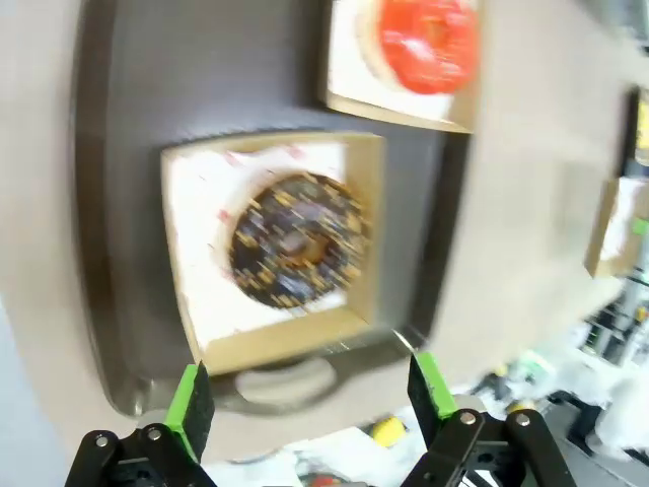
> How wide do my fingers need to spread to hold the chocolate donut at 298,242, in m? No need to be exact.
0.09 m.
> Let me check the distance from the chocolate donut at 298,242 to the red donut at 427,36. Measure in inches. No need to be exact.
7 in.
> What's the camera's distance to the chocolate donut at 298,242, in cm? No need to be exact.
23 cm.
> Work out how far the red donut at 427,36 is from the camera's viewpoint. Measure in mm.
215 mm.
